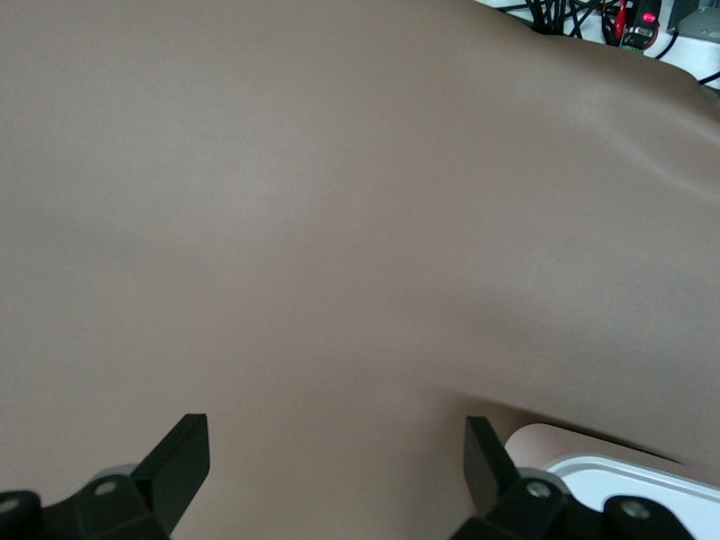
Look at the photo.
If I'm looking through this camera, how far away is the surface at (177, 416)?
Somewhere near 22.4 inches.
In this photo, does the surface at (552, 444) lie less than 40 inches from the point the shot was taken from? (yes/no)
Yes
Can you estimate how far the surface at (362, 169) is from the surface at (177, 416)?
roughly 15.8 inches
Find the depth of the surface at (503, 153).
21.3 inches or so.
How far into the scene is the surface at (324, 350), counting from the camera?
Roughly 22.1 inches.
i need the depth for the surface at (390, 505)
Estimated at 22.8 inches.
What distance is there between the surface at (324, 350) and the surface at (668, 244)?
It comes to 18.1 inches.
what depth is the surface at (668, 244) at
The camera is 21.7 inches from the surface at (668, 244).
